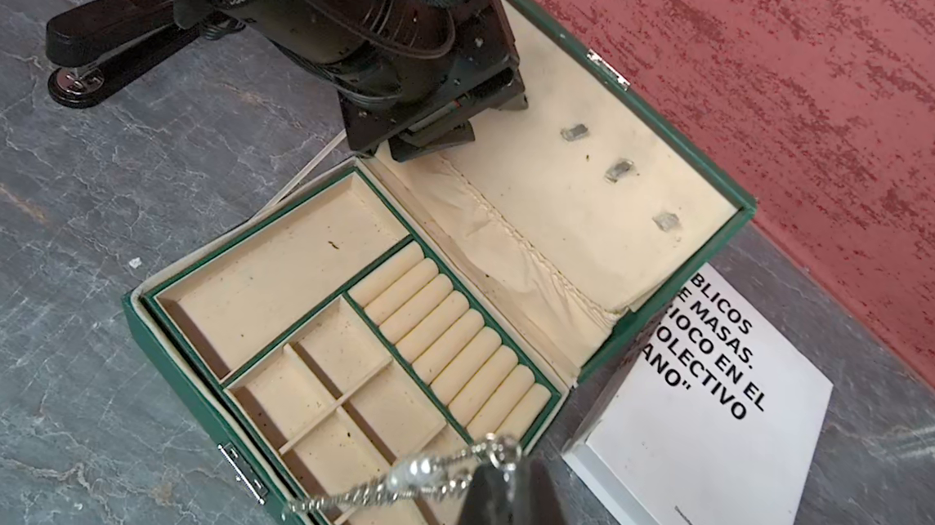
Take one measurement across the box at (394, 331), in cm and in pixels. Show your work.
True span ~ 30.1 cm
Endpoints: (248, 486), (627, 85)
Apparent span = sqrt((627 - 248)**2 + (486 - 85)**2) = 552 px
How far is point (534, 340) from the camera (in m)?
0.40
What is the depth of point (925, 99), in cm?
52.2
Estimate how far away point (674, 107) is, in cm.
67.9
